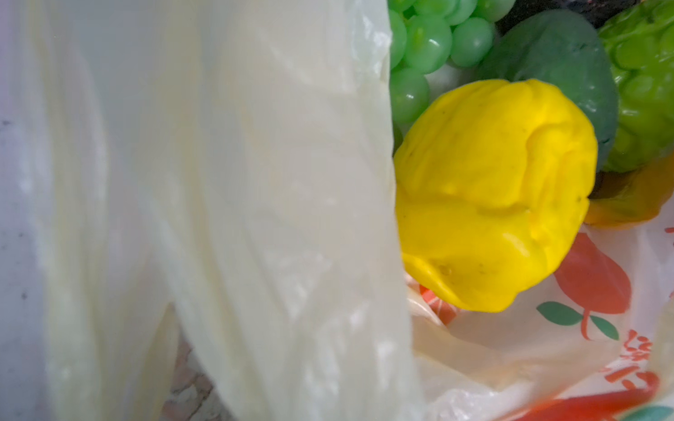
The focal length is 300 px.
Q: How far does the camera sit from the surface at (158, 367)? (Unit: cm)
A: I'd say 9.3 cm.
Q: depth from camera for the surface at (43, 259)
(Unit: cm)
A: I'd say 8.9 cm.
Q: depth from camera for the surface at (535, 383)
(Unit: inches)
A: Approximately 3.2 in.
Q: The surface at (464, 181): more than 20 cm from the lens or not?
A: no
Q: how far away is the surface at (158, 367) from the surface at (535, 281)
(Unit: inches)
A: Best guess: 4.4 in.
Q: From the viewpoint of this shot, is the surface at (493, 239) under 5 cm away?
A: no
